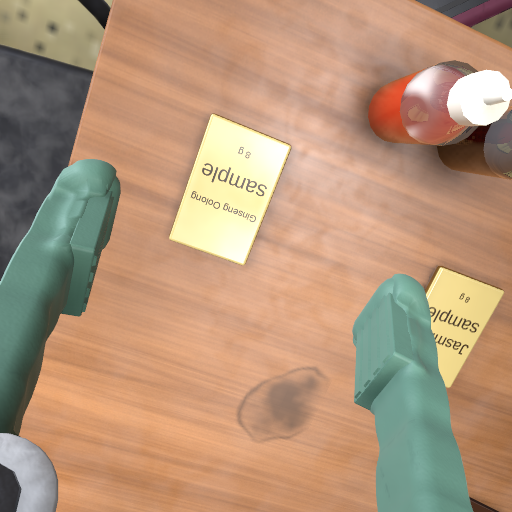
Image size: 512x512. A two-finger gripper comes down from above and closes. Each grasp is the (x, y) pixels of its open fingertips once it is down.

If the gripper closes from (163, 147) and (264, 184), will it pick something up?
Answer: No

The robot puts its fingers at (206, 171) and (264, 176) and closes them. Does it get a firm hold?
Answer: No

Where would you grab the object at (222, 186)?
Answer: [[177, 173], [278, 211]]

